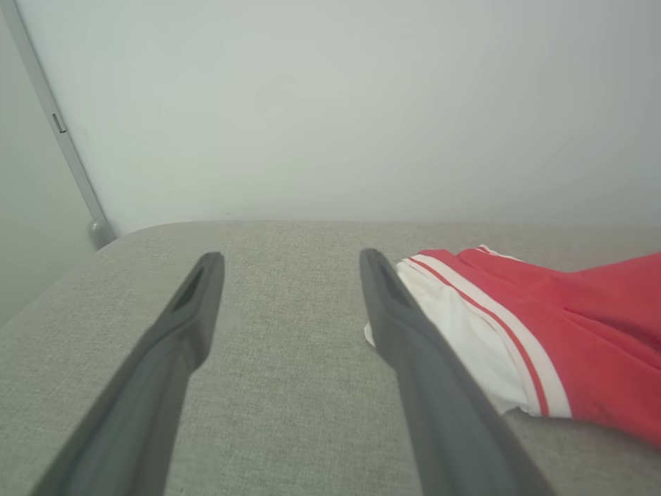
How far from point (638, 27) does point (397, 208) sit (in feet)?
1.27

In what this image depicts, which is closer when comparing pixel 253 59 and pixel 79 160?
pixel 253 59

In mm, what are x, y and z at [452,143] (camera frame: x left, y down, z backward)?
(-185, -160, -526)

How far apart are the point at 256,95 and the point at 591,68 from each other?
468 millimetres

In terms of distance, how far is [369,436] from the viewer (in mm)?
184

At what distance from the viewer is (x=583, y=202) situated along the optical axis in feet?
1.79

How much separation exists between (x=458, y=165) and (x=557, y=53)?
0.613ft

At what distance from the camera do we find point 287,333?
9.85 inches

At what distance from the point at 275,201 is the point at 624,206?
0.57m

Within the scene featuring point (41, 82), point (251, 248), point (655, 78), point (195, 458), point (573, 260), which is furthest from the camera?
point (41, 82)

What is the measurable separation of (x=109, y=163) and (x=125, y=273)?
1.375 ft

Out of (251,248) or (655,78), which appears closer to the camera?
(251,248)

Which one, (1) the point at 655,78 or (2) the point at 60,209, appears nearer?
(1) the point at 655,78

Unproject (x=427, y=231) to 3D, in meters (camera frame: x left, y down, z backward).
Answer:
(-0.099, -0.017, -0.359)

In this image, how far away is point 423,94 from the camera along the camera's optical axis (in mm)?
494

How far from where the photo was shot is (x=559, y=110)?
0.48m

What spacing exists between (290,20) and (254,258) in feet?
1.16

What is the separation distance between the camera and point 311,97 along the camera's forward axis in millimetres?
516

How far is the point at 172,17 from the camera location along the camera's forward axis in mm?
478

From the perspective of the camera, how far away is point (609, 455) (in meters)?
0.17

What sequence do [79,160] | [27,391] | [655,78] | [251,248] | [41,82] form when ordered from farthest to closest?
[79,160], [41,82], [655,78], [251,248], [27,391]

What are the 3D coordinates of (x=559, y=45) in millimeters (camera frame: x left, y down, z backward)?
(-298, -264, -441)

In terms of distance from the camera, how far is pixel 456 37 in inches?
17.77
